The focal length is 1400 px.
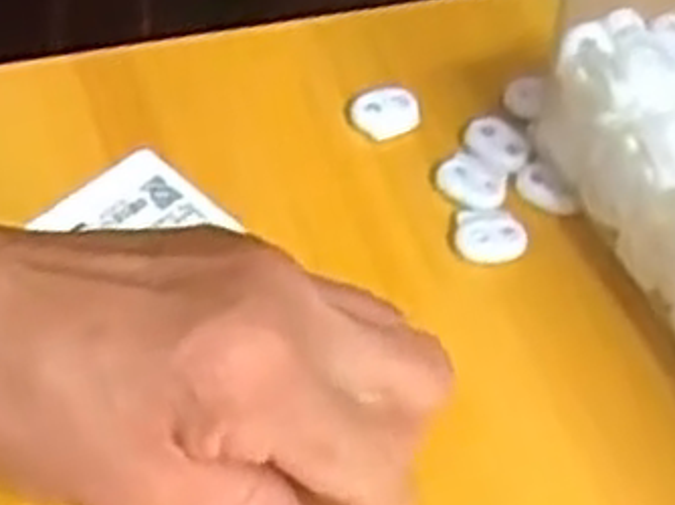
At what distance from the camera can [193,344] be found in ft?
0.946

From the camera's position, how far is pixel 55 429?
0.988 feet

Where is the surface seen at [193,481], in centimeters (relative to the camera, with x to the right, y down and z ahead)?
(-3.2, 5.1, 31.0)

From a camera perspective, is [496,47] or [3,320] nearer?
[3,320]

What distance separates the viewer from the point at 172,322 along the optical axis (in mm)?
293

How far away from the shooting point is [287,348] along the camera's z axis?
11.96 inches

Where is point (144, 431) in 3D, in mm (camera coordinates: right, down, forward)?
(-42, 39, 299)

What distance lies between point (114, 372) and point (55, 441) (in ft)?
0.075

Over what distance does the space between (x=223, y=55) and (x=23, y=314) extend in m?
0.194

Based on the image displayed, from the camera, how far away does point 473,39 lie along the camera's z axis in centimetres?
49.6

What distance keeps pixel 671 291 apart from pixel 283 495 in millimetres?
134

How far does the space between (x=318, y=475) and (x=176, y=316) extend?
0.053m

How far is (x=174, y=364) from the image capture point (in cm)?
29.0

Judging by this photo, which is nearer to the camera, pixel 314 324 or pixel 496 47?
pixel 314 324

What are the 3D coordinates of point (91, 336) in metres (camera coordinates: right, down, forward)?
(-0.052, 0.018, 0.294)

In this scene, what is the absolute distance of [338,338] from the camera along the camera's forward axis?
0.319 metres

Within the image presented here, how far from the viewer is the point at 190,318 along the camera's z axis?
0.960ft

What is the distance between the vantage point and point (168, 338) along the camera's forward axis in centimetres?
29.0

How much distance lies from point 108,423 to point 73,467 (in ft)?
0.049

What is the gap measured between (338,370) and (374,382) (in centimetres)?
1.3
